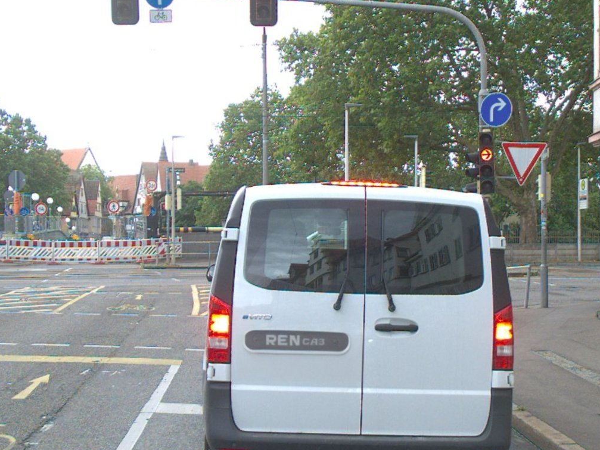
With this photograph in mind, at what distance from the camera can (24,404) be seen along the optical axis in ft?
29.1

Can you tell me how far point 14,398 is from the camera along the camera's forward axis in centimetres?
930

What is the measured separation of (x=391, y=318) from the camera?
5.41 meters

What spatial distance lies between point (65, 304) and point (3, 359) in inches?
314

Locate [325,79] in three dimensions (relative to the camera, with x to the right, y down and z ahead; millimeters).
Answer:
(1143, -6296, 43978)

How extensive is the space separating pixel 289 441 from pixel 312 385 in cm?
32

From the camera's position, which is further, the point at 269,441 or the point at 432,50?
the point at 432,50

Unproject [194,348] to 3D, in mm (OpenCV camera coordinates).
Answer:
(-1482, 1653, 13479)

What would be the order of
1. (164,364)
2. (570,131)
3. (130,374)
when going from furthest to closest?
(570,131) > (164,364) > (130,374)

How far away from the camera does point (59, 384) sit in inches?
401

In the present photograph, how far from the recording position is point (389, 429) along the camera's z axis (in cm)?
543

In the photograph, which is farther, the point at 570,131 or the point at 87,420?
the point at 570,131

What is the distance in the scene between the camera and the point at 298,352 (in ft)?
17.7

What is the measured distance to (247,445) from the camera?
5319mm

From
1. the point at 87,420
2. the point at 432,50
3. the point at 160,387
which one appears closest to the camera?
the point at 87,420

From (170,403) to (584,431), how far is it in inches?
154

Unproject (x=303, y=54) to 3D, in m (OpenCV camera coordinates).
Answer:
(0.17, -7.74, 46.19)

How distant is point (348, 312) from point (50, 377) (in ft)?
19.7

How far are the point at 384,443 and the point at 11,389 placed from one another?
217 inches

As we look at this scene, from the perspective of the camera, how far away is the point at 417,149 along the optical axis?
161 ft

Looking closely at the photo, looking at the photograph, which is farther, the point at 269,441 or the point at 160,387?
the point at 160,387

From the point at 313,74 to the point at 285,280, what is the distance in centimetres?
4597

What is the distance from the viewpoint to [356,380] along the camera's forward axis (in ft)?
17.8
